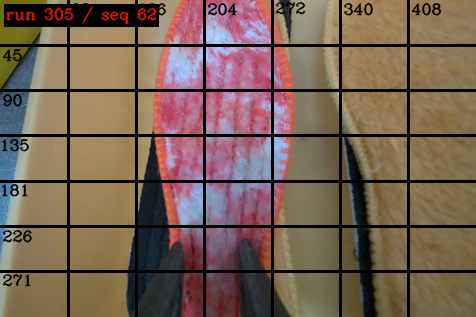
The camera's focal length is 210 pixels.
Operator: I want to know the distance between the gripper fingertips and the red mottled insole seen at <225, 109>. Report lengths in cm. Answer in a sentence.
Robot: The distance separating the red mottled insole seen at <225, 109> from the fingertips is 6.3 centimeters.
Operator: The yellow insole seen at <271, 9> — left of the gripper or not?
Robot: No
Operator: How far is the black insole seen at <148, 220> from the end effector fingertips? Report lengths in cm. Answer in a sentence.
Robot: Distance from the claw tips to the black insole seen at <148, 220> is estimated at 4.1 centimeters.
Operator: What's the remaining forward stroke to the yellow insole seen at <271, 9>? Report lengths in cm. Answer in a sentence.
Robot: To be level with the yellow insole seen at <271, 9>, the gripper must still advance 6.8 centimeters.
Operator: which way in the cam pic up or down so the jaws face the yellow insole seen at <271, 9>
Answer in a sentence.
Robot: In this camera frame, the fingers aim at the yellow insole seen at <271, 9> once they move up.
